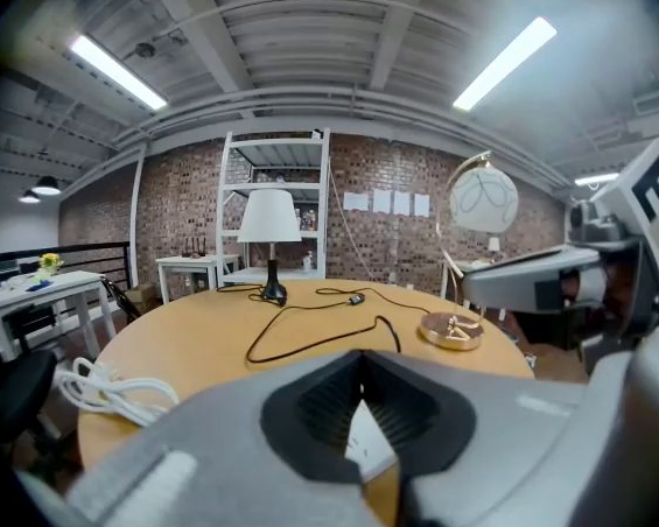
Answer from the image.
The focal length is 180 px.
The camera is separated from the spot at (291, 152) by 143.0 cm.
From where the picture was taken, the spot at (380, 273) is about 194.9 cm away.
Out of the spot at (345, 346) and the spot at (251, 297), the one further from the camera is the spot at (251, 297).
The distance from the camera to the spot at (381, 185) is 180.5 cm.
